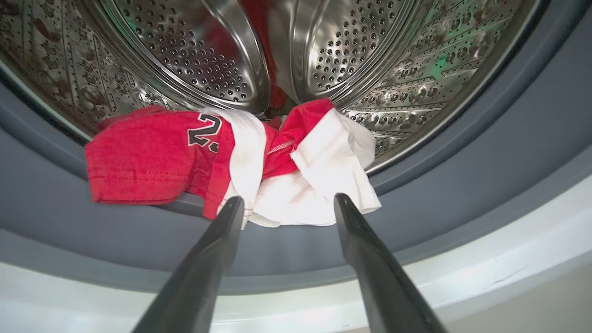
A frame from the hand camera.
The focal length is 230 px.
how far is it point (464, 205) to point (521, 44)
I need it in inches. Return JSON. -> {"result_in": 3.9}
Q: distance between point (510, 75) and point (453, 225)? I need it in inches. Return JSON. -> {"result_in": 3.7}
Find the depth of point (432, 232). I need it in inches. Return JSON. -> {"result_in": 5.5}
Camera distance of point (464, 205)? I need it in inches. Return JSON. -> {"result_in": 5.1}
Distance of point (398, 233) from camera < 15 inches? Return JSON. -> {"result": true}
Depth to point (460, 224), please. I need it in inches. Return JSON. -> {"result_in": 5.0}
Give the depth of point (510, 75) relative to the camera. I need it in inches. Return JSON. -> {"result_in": 4.9}
